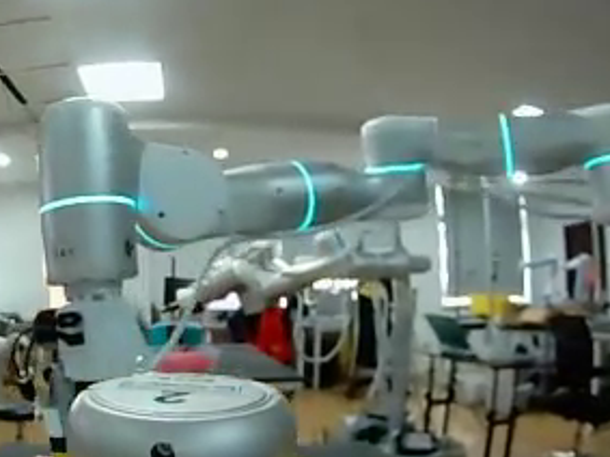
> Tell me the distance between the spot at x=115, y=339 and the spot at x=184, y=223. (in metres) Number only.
0.155
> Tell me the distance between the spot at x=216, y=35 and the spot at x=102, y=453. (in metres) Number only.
2.988
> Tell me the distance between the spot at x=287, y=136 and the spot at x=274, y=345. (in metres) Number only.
1.969
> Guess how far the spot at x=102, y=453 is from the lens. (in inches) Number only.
2.7
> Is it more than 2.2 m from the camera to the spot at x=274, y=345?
Yes
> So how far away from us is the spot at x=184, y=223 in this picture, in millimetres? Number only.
493
